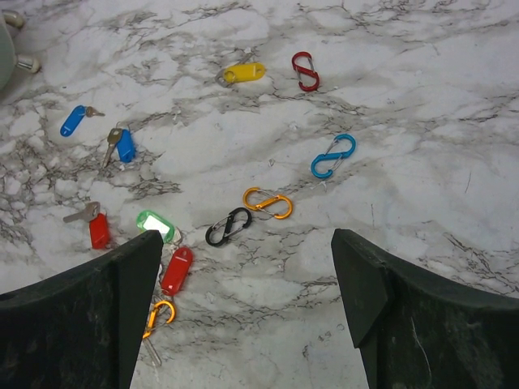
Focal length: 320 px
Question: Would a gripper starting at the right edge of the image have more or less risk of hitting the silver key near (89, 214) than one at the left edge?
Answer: less

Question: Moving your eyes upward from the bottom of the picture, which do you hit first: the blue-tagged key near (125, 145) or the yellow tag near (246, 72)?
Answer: the blue-tagged key

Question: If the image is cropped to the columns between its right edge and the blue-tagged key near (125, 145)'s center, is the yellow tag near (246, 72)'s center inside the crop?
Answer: yes

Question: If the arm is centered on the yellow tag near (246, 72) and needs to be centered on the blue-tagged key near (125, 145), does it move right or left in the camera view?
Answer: left

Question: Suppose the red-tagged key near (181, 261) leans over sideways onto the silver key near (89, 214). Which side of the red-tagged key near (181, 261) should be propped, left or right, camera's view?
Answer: left

